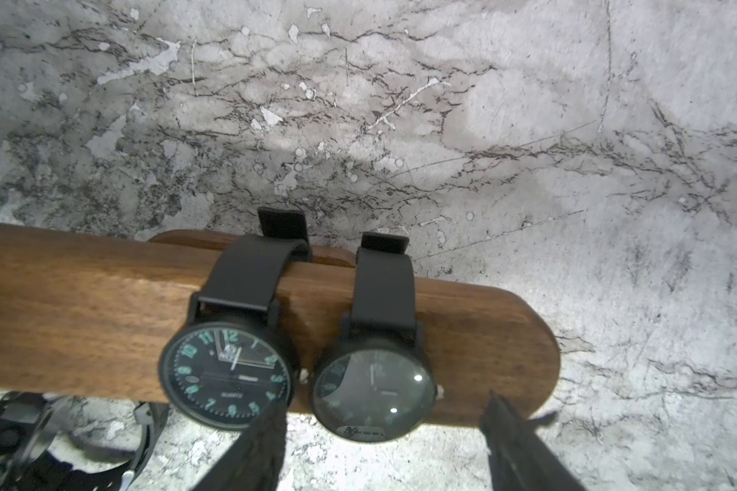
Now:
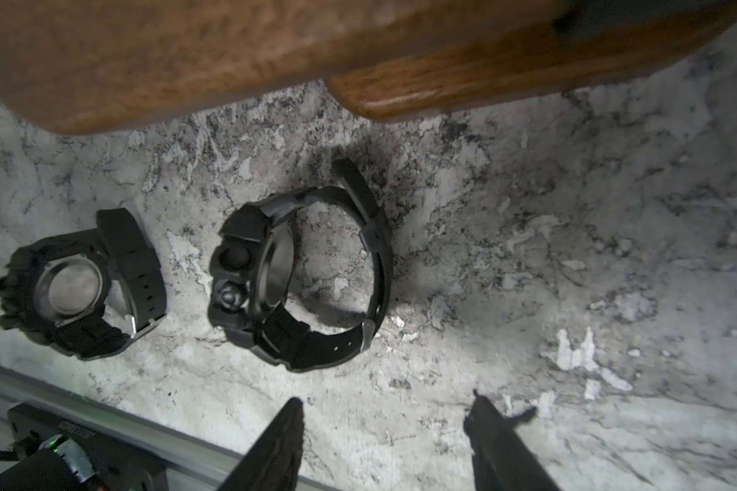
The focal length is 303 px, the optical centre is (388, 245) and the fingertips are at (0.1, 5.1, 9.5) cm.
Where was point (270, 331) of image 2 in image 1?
[24, 485]
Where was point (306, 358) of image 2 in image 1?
out of view
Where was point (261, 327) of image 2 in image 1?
[14, 484]
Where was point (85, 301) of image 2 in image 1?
out of view
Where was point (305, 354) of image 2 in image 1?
out of view
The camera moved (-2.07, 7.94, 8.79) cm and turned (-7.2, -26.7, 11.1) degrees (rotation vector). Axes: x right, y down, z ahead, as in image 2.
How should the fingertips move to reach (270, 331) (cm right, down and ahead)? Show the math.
Match in image 1: (24, 485)
Lens distortion: small, but non-square pixels can throw off triangulation
Depth: about 12.8 cm
Right of the camera: about -5.0 cm
Down from the camera: about 3.4 cm
Offset = (right, down, depth) - fingertips = (-5.0, 3.4, 12.8) - (0.1, 5.1, 9.5) = (-5.1, -1.7, 3.3) cm
Between the fingers? no
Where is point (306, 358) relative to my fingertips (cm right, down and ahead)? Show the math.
Match in image 1: out of view, so can't triangulate
Depth: about 13.2 cm
Right of the camera: about -3.6 cm
Down from the camera: about 4.6 cm
Offset = (right, down, depth) - fingertips = (-3.6, 4.6, 13.2) - (0.1, 5.1, 9.5) = (-3.7, -0.5, 3.7) cm
Between the fingers? no
